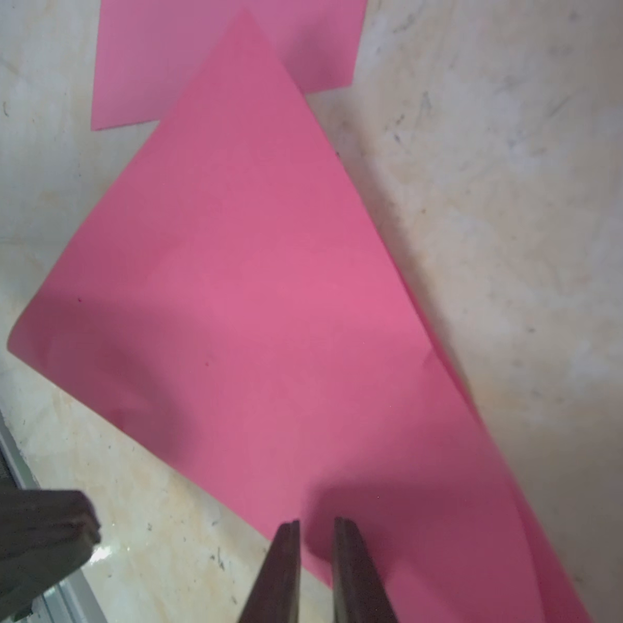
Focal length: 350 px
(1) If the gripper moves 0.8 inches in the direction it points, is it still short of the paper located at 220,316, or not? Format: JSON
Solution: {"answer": true}
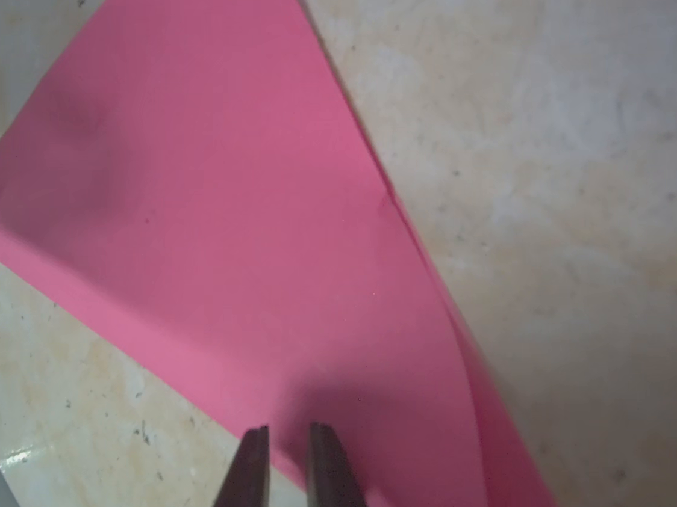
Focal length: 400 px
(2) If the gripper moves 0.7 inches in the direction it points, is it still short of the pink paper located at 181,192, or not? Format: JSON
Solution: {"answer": true}
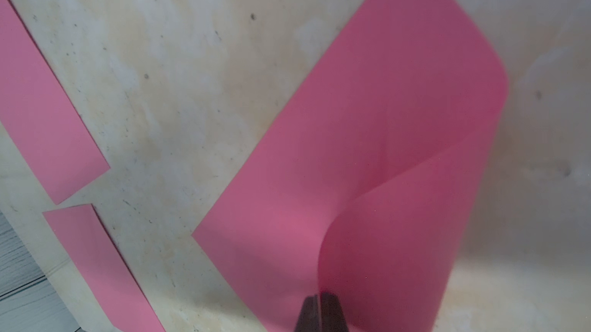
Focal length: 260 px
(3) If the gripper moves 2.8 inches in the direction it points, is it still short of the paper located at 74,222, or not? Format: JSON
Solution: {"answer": true}
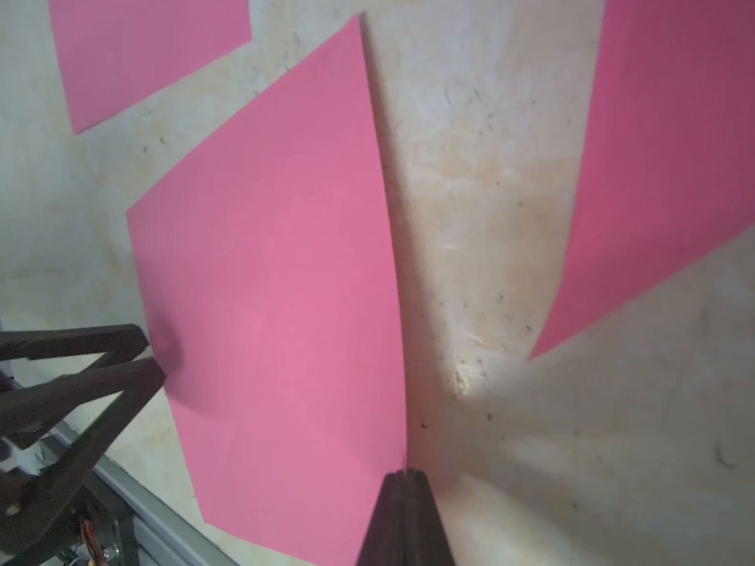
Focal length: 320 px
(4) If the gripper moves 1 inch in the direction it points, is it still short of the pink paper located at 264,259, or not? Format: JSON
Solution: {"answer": true}
